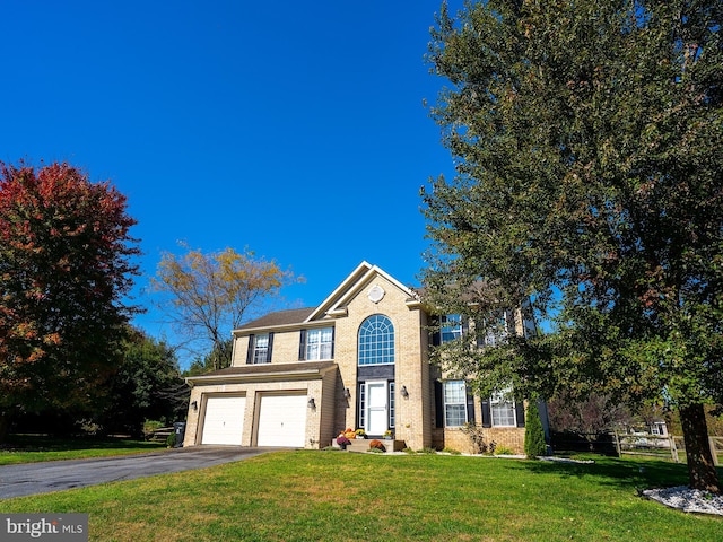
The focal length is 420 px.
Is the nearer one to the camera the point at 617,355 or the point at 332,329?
the point at 617,355

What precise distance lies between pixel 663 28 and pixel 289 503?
39.8ft

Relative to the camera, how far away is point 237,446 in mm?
19781

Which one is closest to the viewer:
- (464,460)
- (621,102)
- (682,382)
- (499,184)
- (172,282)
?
(682,382)

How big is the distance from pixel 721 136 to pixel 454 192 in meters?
5.72

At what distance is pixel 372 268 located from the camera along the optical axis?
21500 mm

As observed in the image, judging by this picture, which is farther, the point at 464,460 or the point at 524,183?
the point at 464,460

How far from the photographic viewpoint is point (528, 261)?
9562 millimetres

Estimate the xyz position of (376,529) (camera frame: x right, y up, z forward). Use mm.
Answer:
(224, -3791, 6109)

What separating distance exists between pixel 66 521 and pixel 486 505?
6.80 metres

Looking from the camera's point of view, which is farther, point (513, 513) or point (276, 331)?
point (276, 331)

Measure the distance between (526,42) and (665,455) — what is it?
1787cm

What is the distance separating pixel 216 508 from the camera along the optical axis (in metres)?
6.98

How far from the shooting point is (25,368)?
17.1 meters

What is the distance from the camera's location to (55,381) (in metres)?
18.1

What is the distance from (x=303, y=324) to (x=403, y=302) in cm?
591

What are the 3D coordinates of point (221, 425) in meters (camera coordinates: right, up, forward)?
(-7.16, -7.92, 21.36)

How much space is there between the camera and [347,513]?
22.8 ft

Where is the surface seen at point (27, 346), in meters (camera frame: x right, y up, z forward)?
(-13.77, -3.10, 17.16)

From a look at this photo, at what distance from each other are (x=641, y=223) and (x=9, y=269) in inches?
891

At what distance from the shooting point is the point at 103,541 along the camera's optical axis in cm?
537

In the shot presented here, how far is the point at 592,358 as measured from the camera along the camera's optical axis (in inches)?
326

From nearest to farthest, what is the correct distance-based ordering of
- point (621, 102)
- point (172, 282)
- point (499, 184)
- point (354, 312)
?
point (621, 102), point (499, 184), point (354, 312), point (172, 282)
